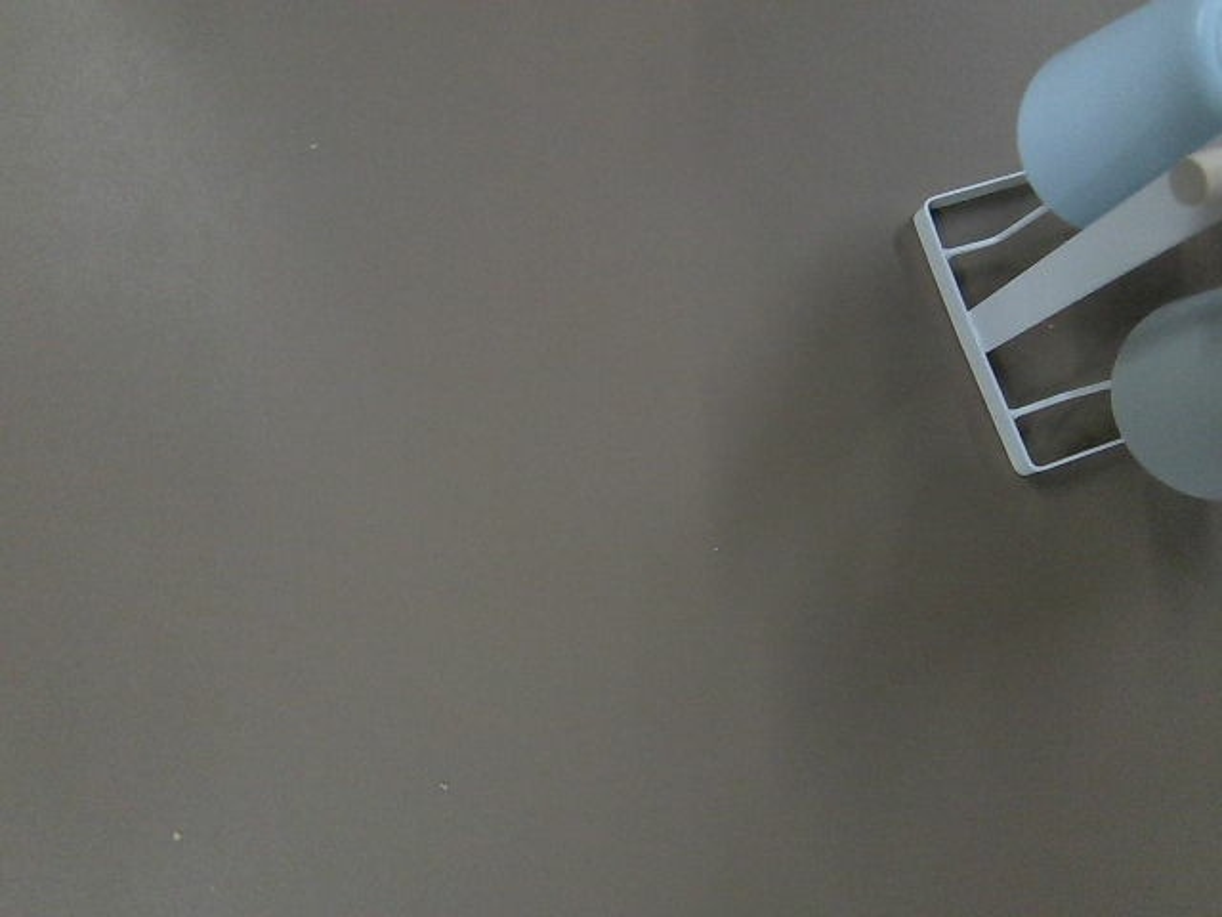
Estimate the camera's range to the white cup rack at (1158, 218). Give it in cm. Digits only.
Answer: 27.0
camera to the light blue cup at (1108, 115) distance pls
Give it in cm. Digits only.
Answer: 28.4
